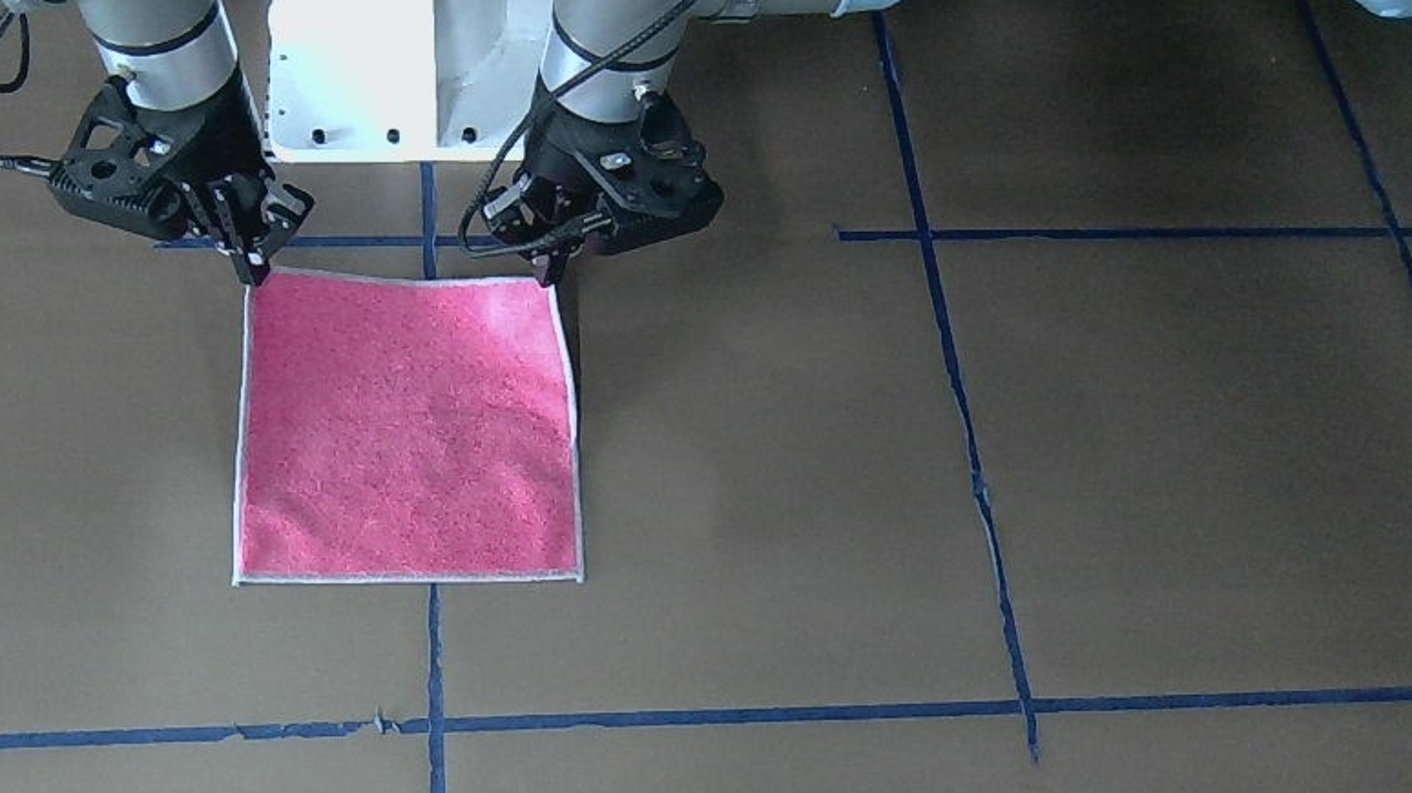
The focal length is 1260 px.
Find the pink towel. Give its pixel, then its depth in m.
(391, 431), 0.918 m
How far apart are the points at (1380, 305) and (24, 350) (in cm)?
106.3
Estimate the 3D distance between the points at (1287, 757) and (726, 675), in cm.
38.1
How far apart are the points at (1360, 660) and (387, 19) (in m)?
0.862
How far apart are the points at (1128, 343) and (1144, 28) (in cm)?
35.0
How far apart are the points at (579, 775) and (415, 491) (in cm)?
23.4
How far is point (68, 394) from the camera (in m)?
0.923
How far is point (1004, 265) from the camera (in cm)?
101.2
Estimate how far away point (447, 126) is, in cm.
101.0
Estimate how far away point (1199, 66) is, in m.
1.115
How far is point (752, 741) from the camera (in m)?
0.841
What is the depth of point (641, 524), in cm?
89.8
